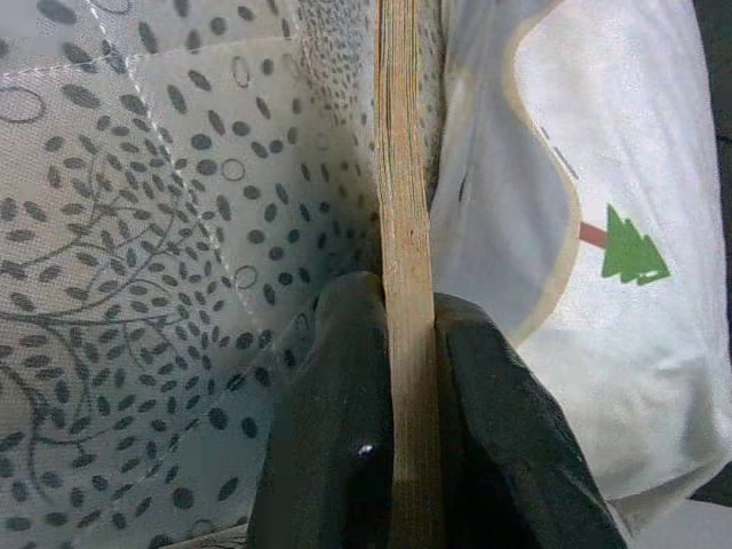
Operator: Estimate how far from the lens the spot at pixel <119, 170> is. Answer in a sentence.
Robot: The camera is separated from the spot at pixel <119, 170> by 10.5 cm.
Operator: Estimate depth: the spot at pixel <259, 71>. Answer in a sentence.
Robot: Seen from the camera, the spot at pixel <259, 71> lies at a depth of 14.5 cm.
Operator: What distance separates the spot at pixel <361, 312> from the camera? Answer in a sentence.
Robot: The distance between the lens and the spot at pixel <361, 312> is 7.5 cm.
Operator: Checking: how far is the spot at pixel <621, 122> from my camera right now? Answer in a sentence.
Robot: The distance from the camera to the spot at pixel <621, 122> comes out to 26.8 cm.
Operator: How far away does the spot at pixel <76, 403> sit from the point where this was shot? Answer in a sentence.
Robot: In this image, the depth of the spot at pixel <76, 403> is roughly 9.3 cm.
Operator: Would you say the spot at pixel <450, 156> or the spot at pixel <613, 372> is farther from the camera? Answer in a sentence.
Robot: Of the spot at pixel <450, 156> and the spot at pixel <613, 372>, the one with the larger depth is the spot at pixel <450, 156>.
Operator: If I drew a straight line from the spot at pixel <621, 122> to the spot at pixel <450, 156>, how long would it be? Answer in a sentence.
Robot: Measured in 3D, the distance from the spot at pixel <621, 122> to the spot at pixel <450, 156> is 9.9 cm.
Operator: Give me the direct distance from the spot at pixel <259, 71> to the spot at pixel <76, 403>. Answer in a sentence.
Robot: The distance from the spot at pixel <259, 71> to the spot at pixel <76, 403> is 10.6 cm.
